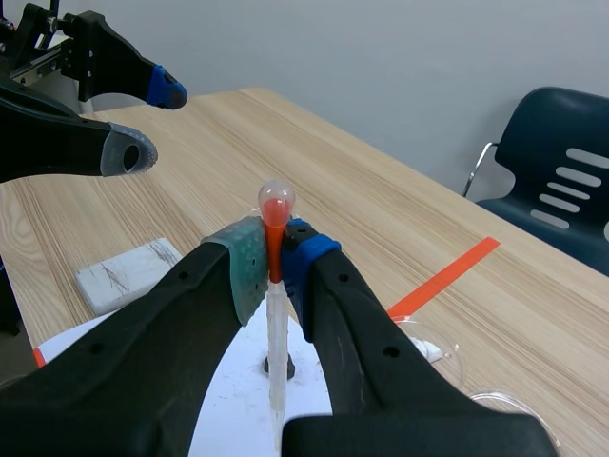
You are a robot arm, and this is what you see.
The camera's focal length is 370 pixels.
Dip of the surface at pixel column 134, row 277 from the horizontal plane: 3°
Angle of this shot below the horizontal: 39°
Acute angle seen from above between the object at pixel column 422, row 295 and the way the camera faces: 45°
